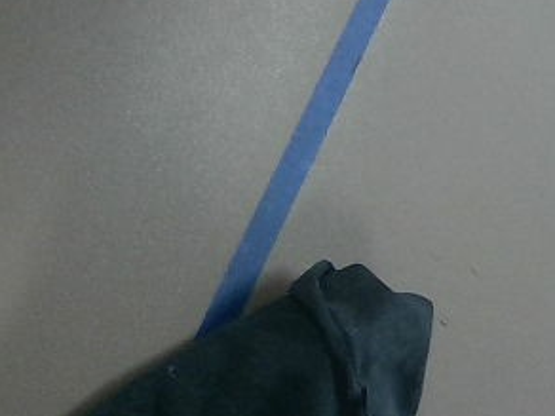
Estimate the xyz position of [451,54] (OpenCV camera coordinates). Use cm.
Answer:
(5.9, -5.2, 29.3)

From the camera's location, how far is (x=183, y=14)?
0.796 ft

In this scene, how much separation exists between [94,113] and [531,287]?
0.547ft

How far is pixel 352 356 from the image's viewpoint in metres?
0.251

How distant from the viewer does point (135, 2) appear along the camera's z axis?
0.774ft

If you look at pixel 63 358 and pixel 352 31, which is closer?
pixel 63 358

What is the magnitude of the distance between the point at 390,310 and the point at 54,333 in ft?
0.322

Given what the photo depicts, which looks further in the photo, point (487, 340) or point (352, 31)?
point (487, 340)

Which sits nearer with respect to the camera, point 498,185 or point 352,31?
point 352,31

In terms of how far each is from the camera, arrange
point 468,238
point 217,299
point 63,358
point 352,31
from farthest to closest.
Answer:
point 468,238, point 352,31, point 217,299, point 63,358

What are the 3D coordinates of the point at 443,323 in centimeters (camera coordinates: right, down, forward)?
(5.4, 3.8, 28.9)

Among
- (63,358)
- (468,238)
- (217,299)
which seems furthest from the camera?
(468,238)

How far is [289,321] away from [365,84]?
78 mm

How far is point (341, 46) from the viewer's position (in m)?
0.270

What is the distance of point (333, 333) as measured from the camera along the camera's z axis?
9.83 inches

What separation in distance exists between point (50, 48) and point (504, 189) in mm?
161

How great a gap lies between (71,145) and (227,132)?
4.4 centimetres

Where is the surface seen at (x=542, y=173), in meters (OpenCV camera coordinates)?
(0.096, -0.012, 0.315)

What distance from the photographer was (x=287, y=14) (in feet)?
0.852

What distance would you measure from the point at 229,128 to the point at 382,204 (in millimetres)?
58

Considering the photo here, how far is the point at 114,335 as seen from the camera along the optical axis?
232mm

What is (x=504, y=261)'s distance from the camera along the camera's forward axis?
304 millimetres

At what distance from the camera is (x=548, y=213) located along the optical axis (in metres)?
0.316
